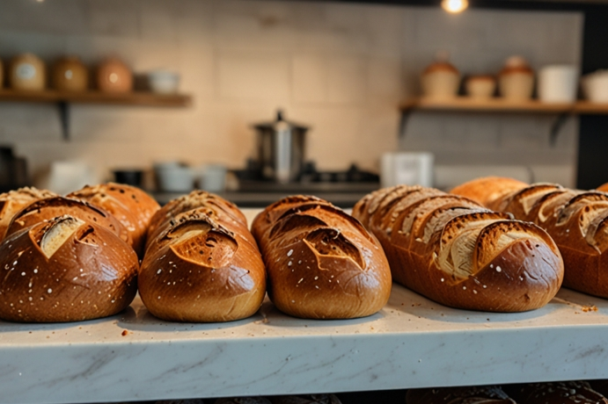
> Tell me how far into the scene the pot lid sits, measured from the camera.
10.2 feet.
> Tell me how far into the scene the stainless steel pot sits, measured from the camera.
10.2 feet.
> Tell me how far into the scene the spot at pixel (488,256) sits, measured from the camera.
3.8 feet.
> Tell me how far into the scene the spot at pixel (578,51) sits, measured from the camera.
11.9 feet.
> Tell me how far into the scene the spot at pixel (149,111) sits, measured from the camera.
10.8 feet.
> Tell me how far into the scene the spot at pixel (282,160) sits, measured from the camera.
10.3 feet.
